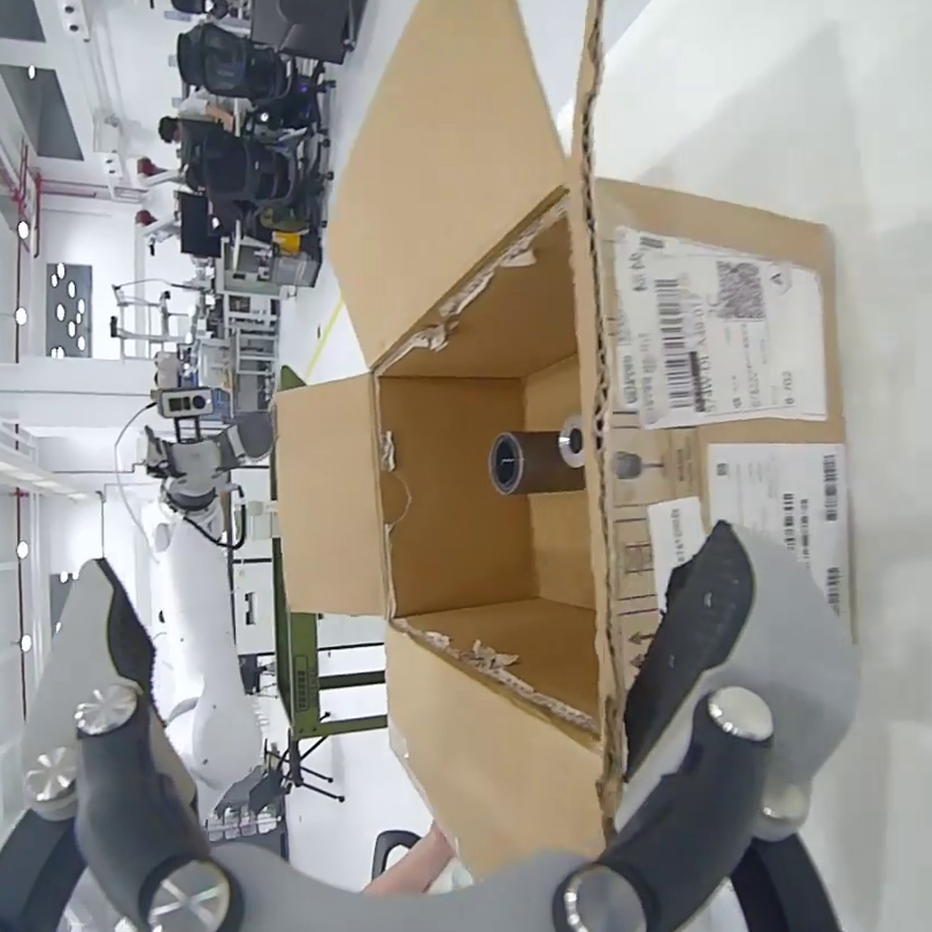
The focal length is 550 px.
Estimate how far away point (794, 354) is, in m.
0.242
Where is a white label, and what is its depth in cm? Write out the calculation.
Pixel: (726, 336)
Edge pixels: (718, 249), (723, 421)
Apparent span = sqrt((723 - 718)^2 + (421 - 249)^2) = 172 px
Actual span ≈ 7.4 cm
Distance = focal length * actual span / apparent span = 550 * 7.4 / 172 = 23.7 cm
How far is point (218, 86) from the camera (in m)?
3.370
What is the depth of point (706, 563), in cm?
9.2
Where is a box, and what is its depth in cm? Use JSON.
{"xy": [480, 690], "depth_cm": 33.1}
